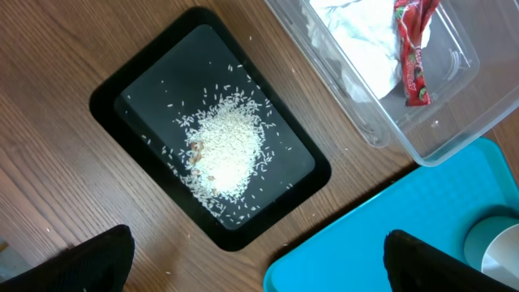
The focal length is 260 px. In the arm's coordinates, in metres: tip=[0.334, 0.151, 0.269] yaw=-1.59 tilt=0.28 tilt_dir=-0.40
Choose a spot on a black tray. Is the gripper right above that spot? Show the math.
Black tray: pixel (179, 66)
Where the gripper would land: (239, 133)
Error right in the image ≈ -0.077 m
Error up in the image ≈ 0.088 m
Image right, in the arm's axes = (cos(yaw), sin(yaw)) = (cos(-1.59), sin(-1.59)) = (-0.019, -1.000)
Image up, in the arm's axes = (-sin(yaw), cos(yaw)) = (1.000, -0.019)
Move = error right * image right + error up * image up = -0.077 * (-0.019, -1.000) + 0.088 * (1.000, -0.019) = (0.089, 0.075) m
New position = tip + move = (0.334, 0.151) + (0.089, 0.075) = (0.423, 0.226) m
Distance to move = sqrt(0.089^2 + 0.075^2) = 0.116 m
Lined up (within 0.02 m)? 0.116 >= 0.02, so no
